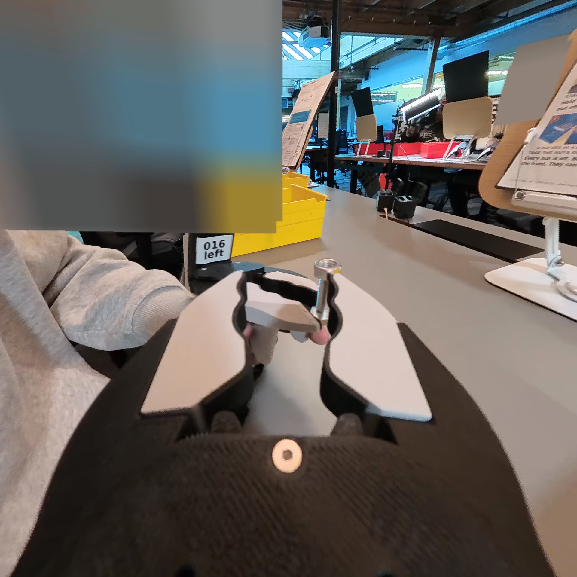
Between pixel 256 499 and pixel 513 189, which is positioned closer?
pixel 256 499

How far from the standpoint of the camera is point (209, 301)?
0.103 m

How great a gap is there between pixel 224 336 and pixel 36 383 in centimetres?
25.3

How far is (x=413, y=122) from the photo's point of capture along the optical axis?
87.70 inches

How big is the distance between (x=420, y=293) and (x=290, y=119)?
4.434ft

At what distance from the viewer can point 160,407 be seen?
0.207ft

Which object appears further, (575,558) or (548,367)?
(548,367)

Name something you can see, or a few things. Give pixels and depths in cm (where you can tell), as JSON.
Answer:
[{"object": "bolt", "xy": [323, 293]}, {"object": "black mat", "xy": [468, 237], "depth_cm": 56.6}, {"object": "grey sleeve", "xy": [109, 296], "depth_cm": 29.3}]

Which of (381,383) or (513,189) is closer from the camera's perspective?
(381,383)

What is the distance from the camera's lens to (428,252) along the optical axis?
518mm

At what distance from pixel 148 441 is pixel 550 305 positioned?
1.604 feet

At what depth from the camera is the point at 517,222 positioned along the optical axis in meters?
2.153

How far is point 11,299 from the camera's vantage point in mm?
227

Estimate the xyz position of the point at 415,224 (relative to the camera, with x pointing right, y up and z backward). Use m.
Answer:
(0.351, 0.178, -0.668)

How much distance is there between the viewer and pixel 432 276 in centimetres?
43.2

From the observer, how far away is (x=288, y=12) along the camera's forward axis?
478.8cm

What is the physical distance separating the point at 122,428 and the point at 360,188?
4021 millimetres

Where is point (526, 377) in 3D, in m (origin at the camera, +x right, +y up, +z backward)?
(0.248, -0.092, -0.252)
